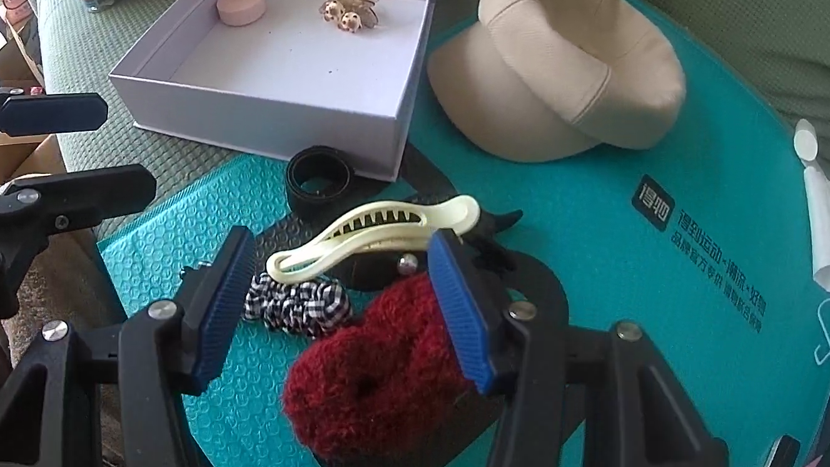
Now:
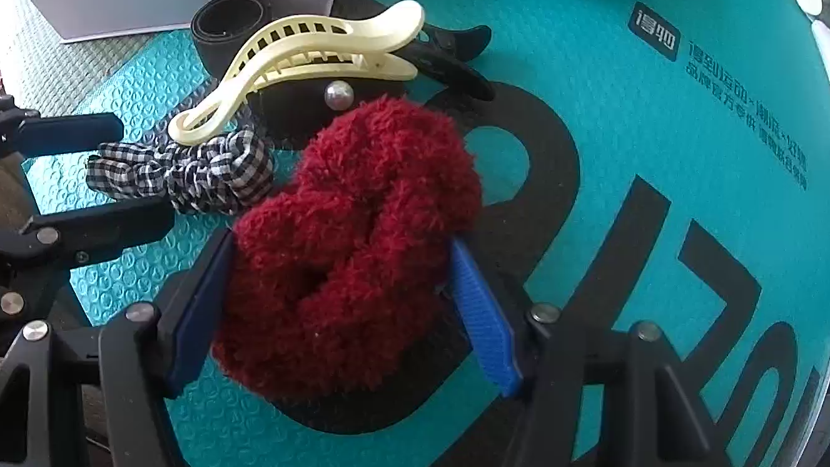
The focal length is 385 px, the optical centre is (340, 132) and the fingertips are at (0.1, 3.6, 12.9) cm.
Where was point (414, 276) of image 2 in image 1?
[431, 387]
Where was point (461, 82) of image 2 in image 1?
[493, 256]
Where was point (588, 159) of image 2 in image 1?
[575, 318]
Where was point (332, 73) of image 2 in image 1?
[405, 247]
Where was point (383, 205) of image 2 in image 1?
[415, 341]
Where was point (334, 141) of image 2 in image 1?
[391, 298]
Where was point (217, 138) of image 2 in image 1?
[309, 283]
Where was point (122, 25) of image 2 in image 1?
[204, 134]
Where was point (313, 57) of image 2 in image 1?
[394, 238]
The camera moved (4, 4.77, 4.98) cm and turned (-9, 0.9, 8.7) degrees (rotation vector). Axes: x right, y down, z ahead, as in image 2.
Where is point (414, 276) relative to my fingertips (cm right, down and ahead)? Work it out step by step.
Same point in image 1: (431, 387)
Lens distortion: too large to triangulate
Depth by eye ≈ 10.6 cm
Right of the camera ≈ 2.2 cm
Down from the camera ≈ 4.2 cm
From the fingertips = (right, down, depth) - fingertips = (2.2, 4.2, 10.6) - (0.1, 3.6, 12.9) = (2.1, 0.6, -2.3) cm
If I closed now, would that point be between the fingertips? maybe
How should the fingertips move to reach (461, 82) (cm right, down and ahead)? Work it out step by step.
Same point in image 1: (493, 256)
Lens distortion: too large to triangulate
Depth by eye ≈ 16.2 cm
Right of the camera ≈ 5.3 cm
Down from the camera ≈ -2.2 cm
From the fingertips = (right, down, depth) - fingertips = (5.3, -2.2, 16.2) - (0.1, 3.6, 12.9) = (5.2, -5.8, 3.3) cm
If I closed now, would that point be between the fingertips? no
